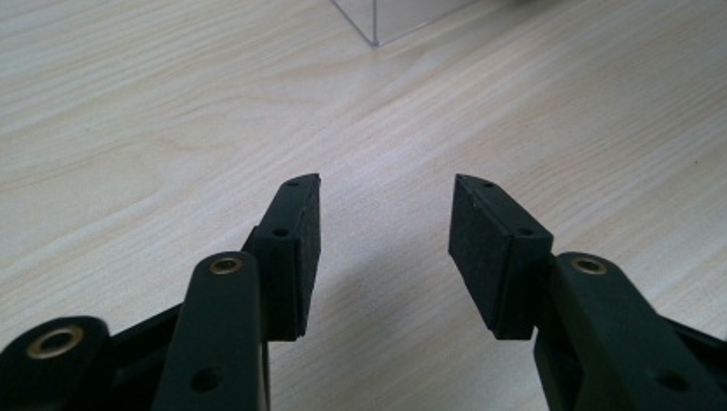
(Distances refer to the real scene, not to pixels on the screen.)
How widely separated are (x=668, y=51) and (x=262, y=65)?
0.599 ft

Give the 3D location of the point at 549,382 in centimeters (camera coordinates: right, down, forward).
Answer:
(3.5, 3.4, 7.1)

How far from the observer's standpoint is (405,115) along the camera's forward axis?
0.511 ft

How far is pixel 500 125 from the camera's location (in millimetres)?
152

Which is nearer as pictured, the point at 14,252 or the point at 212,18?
the point at 14,252

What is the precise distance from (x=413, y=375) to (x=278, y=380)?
0.041 m

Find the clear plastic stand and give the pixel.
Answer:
(377,25)

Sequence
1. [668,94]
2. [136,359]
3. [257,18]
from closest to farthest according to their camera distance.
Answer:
[136,359] → [668,94] → [257,18]

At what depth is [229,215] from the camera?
13.8 centimetres

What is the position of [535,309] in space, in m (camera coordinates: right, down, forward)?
(0.036, 0.022, 0.080)

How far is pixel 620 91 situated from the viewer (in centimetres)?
15.9

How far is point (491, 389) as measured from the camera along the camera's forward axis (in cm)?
11.1

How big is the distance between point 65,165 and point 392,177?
13.1cm

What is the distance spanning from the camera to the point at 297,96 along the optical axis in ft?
0.529

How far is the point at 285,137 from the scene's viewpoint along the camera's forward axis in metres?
0.152

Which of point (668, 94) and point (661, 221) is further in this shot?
point (668, 94)

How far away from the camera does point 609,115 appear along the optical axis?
154 millimetres

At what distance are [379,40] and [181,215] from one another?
0.113 metres
